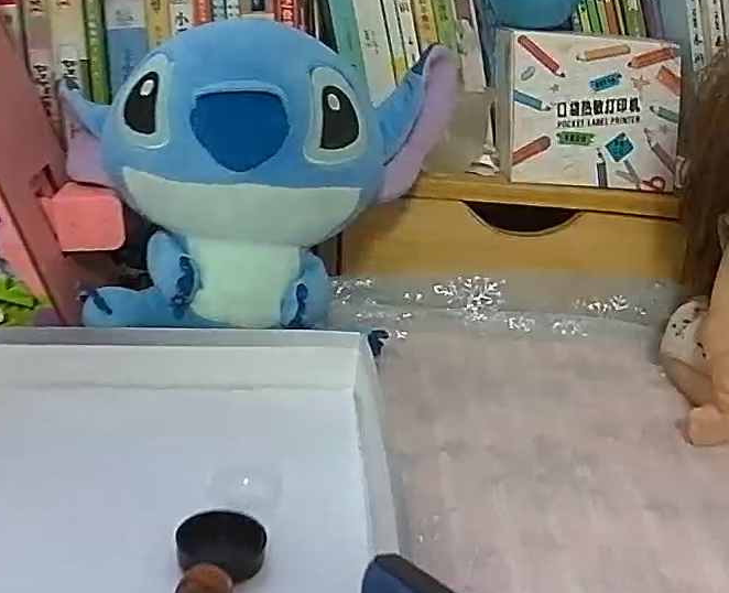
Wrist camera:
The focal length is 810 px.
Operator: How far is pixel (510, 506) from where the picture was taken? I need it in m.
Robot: 0.345
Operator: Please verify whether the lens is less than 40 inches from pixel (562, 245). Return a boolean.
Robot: true
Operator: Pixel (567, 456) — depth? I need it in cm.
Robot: 38.2
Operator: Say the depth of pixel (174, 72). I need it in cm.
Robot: 39.1
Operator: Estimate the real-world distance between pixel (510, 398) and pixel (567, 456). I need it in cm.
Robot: 5.7
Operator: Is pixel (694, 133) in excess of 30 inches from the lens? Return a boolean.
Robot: false
